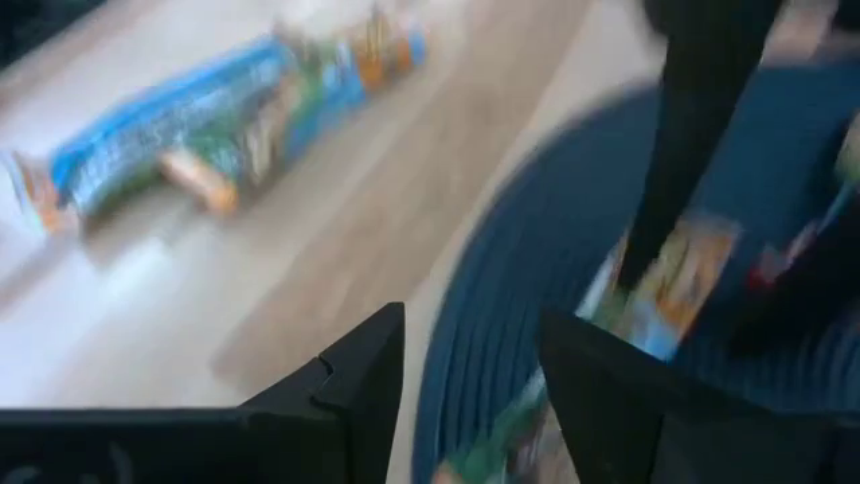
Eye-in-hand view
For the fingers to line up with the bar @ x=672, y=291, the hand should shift 7cm to the right.
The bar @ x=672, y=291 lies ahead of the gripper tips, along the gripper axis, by 3cm.
